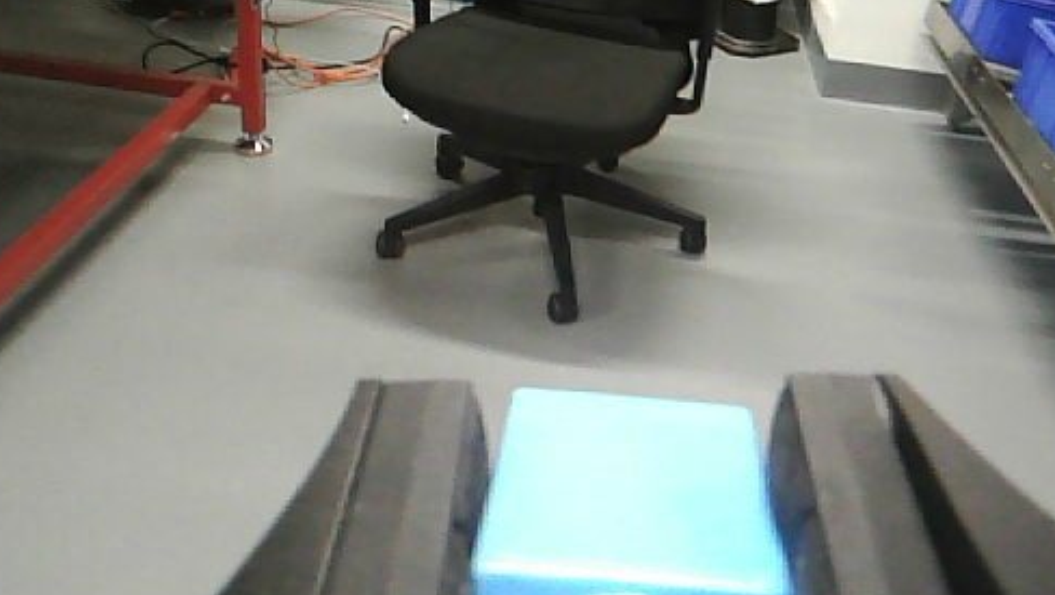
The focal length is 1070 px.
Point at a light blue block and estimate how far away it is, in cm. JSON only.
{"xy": [628, 567], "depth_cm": 9.2}
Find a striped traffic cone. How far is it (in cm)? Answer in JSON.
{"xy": [751, 33], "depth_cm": 306.4}
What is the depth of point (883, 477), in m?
0.10
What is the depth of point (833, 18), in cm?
274.4
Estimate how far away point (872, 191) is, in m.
2.39
